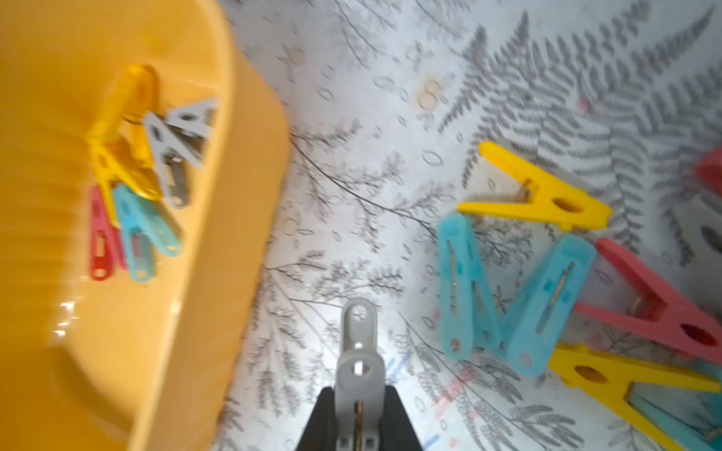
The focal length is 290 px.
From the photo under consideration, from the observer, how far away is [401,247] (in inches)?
5.63

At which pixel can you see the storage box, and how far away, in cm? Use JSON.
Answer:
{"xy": [253, 181], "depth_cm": 12.2}

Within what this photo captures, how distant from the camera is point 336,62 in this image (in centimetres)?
15.9

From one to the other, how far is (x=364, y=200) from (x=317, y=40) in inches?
3.47

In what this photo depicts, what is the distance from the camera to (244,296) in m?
0.145

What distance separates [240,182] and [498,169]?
11.2 cm

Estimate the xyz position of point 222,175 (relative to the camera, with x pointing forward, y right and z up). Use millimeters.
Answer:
(98, -47, 16)

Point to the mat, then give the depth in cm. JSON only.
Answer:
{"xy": [351, 229], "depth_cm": 15.0}

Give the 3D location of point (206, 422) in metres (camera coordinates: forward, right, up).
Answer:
(0.140, -0.078, -0.092)

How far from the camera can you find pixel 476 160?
0.137 meters

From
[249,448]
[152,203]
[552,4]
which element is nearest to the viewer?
[552,4]

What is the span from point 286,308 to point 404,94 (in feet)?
0.399

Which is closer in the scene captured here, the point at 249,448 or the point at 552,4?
the point at 552,4

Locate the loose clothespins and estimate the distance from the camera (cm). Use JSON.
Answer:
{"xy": [553, 298], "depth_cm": 10.9}

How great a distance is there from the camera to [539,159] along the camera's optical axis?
131 millimetres

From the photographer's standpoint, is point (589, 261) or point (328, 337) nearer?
point (589, 261)

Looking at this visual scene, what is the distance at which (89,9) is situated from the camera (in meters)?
0.148

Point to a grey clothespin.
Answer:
[358,359]

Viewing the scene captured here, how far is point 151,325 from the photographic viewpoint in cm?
17.5

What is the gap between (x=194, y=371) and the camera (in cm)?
11.5

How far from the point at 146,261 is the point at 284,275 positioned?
0.294 ft
